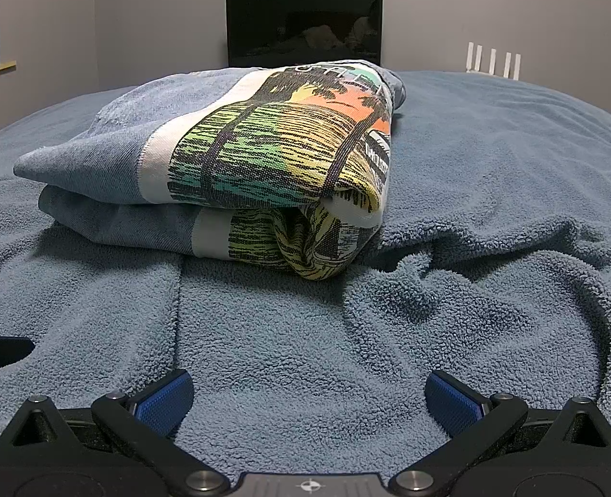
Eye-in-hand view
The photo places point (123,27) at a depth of 1.93 m.
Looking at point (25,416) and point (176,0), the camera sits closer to point (25,416).
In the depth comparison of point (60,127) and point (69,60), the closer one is point (60,127).
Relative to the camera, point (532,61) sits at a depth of 1.53 m.
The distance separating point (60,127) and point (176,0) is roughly 1.91 m.
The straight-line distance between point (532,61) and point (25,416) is 2.27 m.
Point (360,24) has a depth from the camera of 1.59 m.
